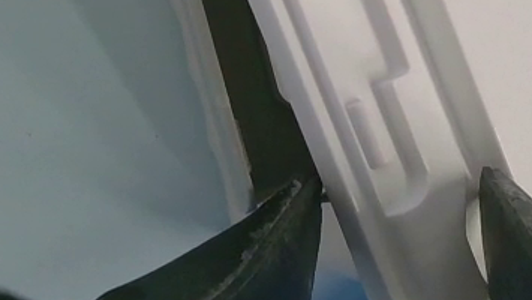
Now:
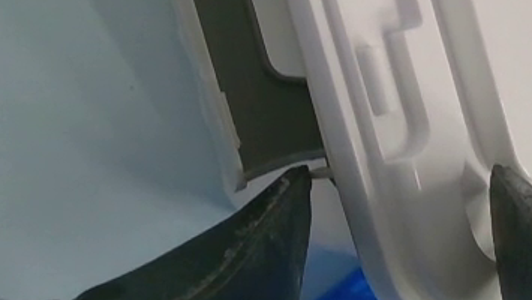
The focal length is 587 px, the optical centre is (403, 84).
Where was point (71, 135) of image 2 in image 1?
[85, 177]
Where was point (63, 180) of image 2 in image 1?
[78, 222]
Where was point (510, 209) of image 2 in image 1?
on the gripper
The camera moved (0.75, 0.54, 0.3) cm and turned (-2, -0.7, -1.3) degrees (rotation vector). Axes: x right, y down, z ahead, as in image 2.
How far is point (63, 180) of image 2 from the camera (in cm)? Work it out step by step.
Same point in image 1: (78, 222)
Lens distortion: small
Without the rotation = (78, 222) rotated by (2, 0.7, 1.3) degrees = (87, 193)
Disparity in x = 87 - 63 = 24 px
Pixels from centre = 87 - 403 = -316 px
Depth = (focal length * move right - pixels from centre * move ahead) / disparity = (587 * 0.75 - (-316) * 0.3) / 24 = (440.25 - (-94.8)) / 24 = 535.05 / 24 = 22.3 cm
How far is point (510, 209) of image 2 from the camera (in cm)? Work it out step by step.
Same point in image 1: it moves with the camera, so can't triangulate
Depth by eye ≈ 11.8 cm
